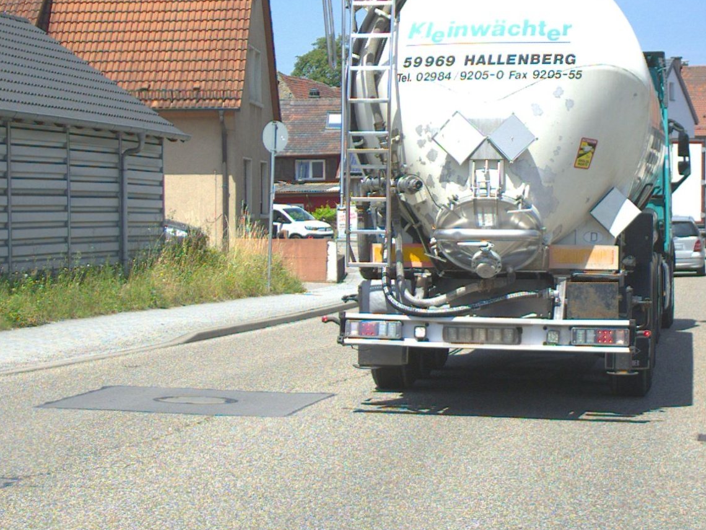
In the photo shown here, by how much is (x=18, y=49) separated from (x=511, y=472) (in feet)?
74.3

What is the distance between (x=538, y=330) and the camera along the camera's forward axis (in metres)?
16.3

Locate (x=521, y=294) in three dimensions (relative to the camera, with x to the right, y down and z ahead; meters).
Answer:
(1.35, 0.23, 17.10)

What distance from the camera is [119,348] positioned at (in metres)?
24.5

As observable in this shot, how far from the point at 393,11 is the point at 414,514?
6133mm

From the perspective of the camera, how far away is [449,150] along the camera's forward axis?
54.3 ft

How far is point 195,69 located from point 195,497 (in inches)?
1491

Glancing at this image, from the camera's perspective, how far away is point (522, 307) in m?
16.5

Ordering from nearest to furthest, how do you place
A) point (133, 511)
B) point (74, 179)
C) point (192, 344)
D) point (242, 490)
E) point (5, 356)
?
point (133, 511)
point (242, 490)
point (5, 356)
point (192, 344)
point (74, 179)

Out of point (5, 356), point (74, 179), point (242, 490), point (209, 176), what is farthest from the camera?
point (209, 176)

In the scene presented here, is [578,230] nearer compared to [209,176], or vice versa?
[578,230]

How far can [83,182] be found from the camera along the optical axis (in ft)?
111

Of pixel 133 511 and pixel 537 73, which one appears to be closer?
pixel 133 511

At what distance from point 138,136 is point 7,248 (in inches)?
260

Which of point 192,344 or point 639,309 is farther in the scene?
point 192,344

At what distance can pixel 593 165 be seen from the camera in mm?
16575

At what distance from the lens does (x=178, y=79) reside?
4921 centimetres

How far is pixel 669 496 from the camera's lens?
1278 cm

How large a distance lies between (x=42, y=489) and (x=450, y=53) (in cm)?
574

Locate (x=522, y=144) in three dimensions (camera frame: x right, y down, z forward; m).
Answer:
(1.30, -0.92, 16.27)

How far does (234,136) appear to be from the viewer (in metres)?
49.0

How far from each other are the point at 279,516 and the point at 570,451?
415cm

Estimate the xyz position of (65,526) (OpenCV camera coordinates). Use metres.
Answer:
(-1.47, 1.33, 10.86)
